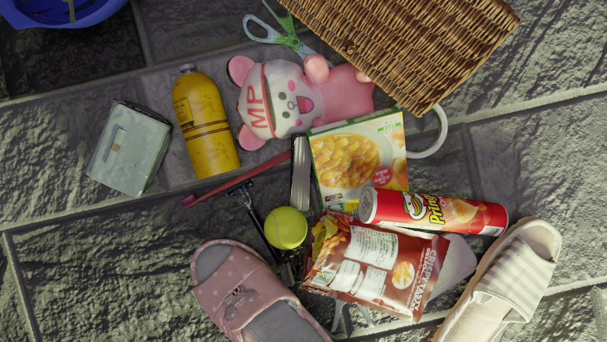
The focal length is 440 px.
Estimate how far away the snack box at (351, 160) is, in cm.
62.5
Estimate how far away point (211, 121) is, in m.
0.606
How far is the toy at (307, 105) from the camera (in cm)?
62.5
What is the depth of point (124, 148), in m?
0.633
